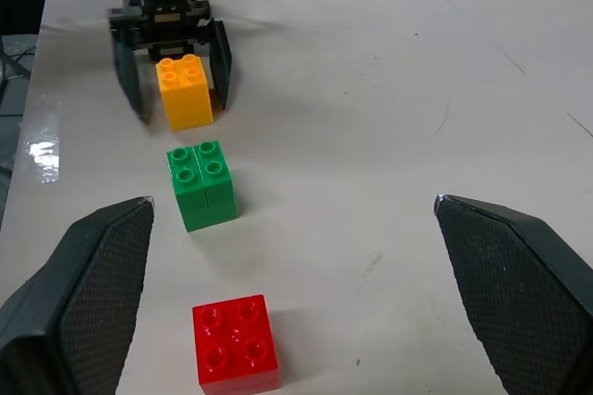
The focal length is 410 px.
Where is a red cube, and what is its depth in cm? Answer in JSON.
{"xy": [236, 359], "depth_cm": 15.3}
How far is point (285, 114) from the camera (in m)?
0.29
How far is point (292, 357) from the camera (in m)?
0.19
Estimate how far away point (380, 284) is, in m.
0.21
